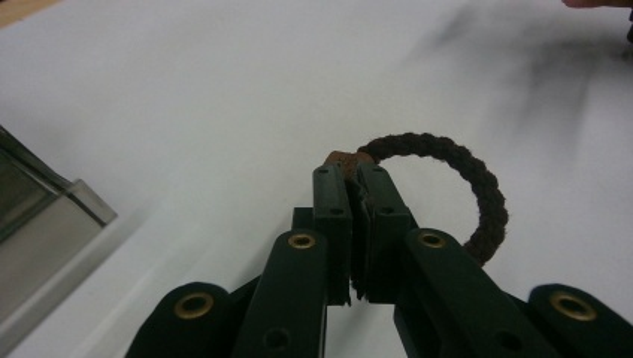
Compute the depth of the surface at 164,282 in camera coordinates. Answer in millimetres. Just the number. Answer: 159
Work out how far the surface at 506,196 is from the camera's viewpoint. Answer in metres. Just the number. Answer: 0.190
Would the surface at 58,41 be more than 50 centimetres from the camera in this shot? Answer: No.
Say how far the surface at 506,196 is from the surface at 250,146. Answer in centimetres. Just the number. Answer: 15.9
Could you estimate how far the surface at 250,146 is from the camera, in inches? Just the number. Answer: 8.2
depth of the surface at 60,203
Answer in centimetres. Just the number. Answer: 11.4
